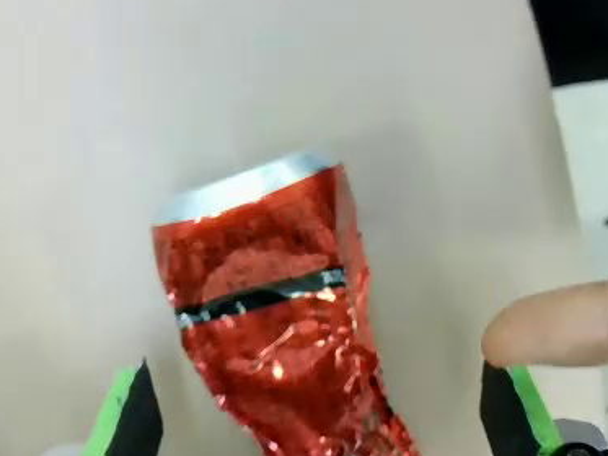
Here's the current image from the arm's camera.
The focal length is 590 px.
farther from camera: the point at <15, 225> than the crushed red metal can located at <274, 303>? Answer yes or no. Yes
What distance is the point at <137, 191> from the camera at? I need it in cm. About 17.3cm
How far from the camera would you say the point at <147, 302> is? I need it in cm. About 17.6cm
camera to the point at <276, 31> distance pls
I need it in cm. About 17.5cm
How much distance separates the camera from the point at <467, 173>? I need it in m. About 0.187m
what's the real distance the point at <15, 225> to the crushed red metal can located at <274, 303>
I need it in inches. About 3.5in
